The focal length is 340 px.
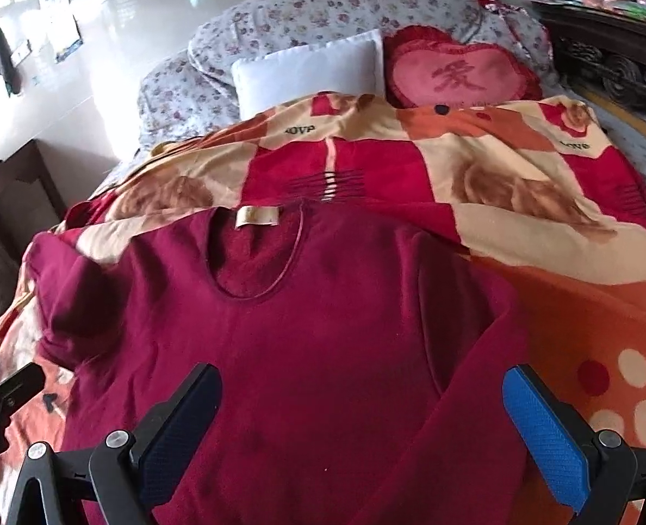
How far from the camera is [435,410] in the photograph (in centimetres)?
17.9

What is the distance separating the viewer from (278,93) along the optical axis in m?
0.758

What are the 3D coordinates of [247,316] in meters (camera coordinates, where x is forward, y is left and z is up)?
(0.273, 0.063, -0.044)

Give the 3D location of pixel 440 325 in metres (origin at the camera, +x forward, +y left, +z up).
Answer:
(0.228, -0.084, -0.045)

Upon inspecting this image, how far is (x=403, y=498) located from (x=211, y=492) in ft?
0.422

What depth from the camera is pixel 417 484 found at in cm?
14.6

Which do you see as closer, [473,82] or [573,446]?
[573,446]

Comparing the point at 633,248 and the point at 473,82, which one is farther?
the point at 473,82

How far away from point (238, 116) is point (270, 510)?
0.919 meters

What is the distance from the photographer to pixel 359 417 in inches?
7.82

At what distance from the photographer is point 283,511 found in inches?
6.51

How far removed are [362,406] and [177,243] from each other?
25.1cm

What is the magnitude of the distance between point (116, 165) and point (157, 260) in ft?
4.747

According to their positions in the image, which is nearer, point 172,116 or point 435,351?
point 435,351

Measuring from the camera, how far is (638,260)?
234 millimetres

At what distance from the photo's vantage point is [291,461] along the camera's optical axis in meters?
0.189

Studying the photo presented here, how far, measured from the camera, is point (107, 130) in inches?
50.02

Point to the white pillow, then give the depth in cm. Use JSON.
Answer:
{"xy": [308, 67], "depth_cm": 73.7}

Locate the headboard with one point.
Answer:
[643,74]
